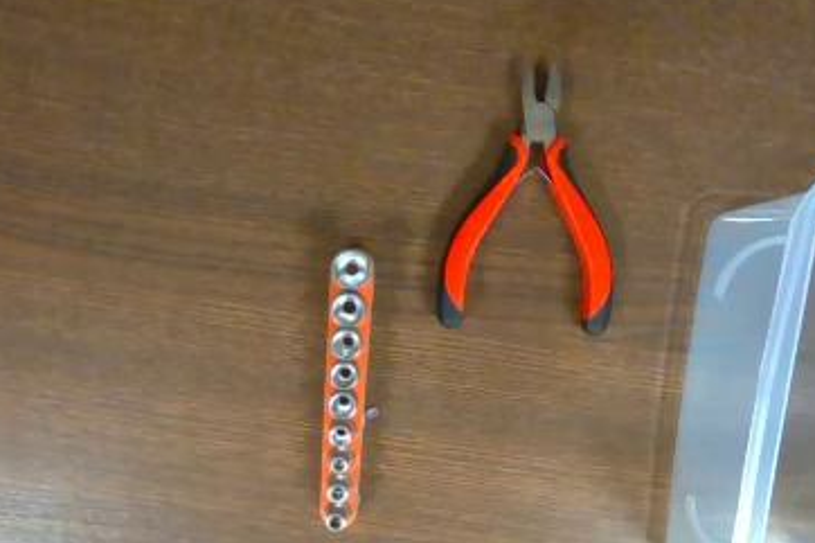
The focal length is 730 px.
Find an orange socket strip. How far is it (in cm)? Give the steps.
Pixel: (350, 296)
Opposite edges: (337, 530), (353, 249)
Size in pixels = sqrt((353 - 337)**2 + (530 - 249)**2) = 281 px
True size ~ 12.2 cm
Depth = focal length * true size / size in pixels = 730 * 12.2 / 281 = 31.7 cm
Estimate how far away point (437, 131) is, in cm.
30.4
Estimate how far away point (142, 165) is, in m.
0.30
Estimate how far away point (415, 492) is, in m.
0.33
